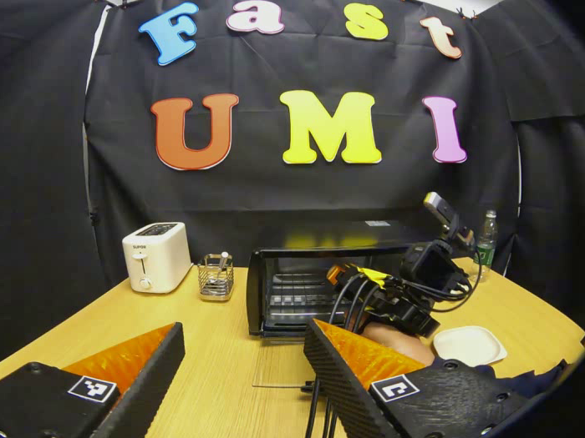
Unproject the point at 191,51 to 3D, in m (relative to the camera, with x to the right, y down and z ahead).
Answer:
(-0.365, -0.760, 0.804)

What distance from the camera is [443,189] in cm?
90.9

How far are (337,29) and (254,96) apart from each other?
50.2 centimetres

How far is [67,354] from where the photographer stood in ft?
0.92

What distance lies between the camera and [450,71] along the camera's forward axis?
0.83 metres

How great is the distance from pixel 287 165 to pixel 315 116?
0.736 ft

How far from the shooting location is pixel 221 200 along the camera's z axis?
898 mm

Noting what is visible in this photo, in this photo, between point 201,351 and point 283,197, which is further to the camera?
point 283,197

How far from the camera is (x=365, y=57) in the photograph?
83.7 centimetres

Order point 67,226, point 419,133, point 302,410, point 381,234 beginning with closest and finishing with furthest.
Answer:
point 302,410
point 381,234
point 67,226
point 419,133

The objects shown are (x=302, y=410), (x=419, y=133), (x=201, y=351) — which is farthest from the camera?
(x=419, y=133)

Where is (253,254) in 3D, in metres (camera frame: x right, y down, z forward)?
(-0.059, 0.062, 0.406)

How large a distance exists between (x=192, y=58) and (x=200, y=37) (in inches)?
4.91

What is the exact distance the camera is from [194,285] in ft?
2.13

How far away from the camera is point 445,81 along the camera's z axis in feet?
2.78

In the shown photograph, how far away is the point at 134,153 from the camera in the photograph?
824mm

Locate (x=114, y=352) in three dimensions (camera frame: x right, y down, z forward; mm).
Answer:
(-77, 71, 86)

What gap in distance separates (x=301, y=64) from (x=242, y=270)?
85.2cm

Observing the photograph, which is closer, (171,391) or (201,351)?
(171,391)

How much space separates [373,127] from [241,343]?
0.86m

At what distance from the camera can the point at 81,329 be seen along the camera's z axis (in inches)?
14.51

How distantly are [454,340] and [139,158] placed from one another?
1096 millimetres

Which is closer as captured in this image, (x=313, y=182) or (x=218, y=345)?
(x=218, y=345)
